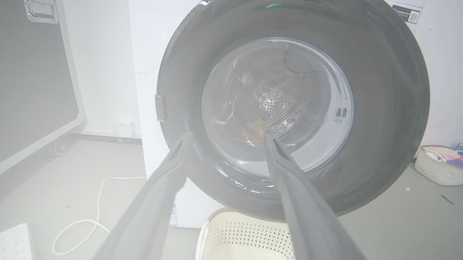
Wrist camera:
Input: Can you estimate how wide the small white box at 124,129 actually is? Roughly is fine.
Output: 4 inches
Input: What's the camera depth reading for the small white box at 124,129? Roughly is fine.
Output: 42 inches
